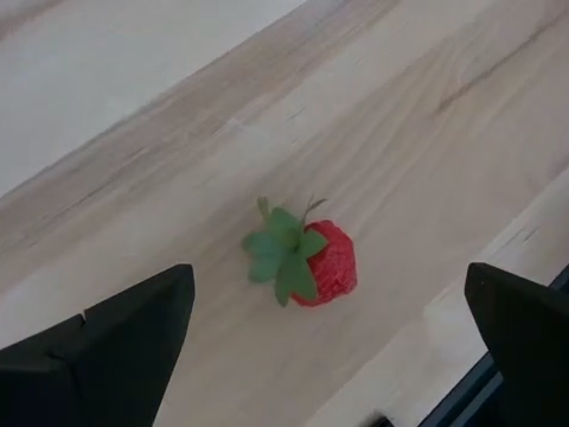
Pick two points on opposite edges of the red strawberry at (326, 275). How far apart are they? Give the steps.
Physical size ≈ 3.1 cm
Endpoints: (320, 304), (338, 228)
Size in pixels = √((338 − 320)² + (304 − 228)²) = 78 px
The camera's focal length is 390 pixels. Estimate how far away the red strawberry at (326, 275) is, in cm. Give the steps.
Depth = focal length × physical size / size in pixels = 390 × 3.1 / 78 = 15.5 cm
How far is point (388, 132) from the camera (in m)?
0.167
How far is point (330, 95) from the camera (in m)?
0.158
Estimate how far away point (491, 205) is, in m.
0.187
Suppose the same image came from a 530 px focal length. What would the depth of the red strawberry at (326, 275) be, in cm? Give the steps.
Depth = focal length × physical size / size in pixels = 530 × 3.1 / 78 = 21.1 cm
